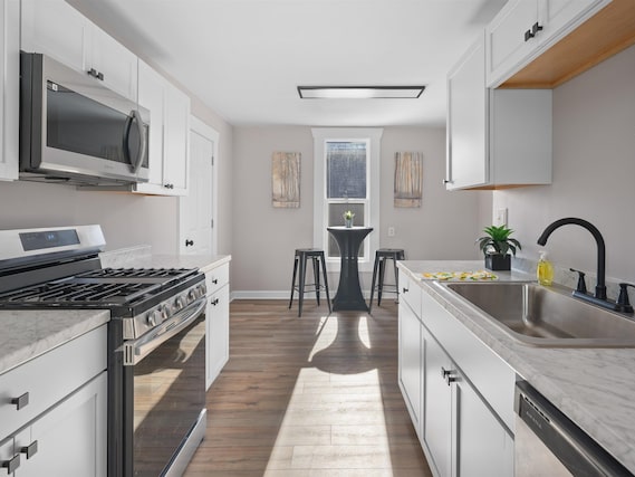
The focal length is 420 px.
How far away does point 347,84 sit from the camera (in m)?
3.82

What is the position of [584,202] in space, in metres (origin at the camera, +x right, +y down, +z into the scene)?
(1.18, -0.16, 1.82)

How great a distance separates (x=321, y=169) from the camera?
5637 millimetres

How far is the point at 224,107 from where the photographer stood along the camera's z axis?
184 inches

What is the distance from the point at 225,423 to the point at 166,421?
2.52 feet

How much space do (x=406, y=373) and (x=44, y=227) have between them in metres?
2.06

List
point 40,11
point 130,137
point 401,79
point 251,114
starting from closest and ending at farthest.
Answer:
point 40,11 < point 130,137 < point 401,79 < point 251,114

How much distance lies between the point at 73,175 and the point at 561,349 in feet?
6.15

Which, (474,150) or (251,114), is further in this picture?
(251,114)

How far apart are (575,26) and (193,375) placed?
2.07 m

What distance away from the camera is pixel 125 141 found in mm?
2087

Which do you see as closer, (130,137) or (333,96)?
(130,137)

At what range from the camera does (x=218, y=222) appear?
5.00 metres

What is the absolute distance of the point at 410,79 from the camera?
3689 mm

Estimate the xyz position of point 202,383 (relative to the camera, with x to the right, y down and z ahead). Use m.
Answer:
(-0.58, 0.74, 2.16)

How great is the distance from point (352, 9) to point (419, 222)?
3.58m

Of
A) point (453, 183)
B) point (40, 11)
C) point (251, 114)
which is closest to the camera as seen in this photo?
point (40, 11)

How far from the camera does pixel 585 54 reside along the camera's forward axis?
5.29 feet

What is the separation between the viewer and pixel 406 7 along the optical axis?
7.98 ft

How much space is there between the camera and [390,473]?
1.92 m

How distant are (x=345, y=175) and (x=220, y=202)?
1.74 meters

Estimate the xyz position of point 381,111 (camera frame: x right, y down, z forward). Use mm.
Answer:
(724, -1444, 4737)

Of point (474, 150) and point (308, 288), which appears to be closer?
point (474, 150)
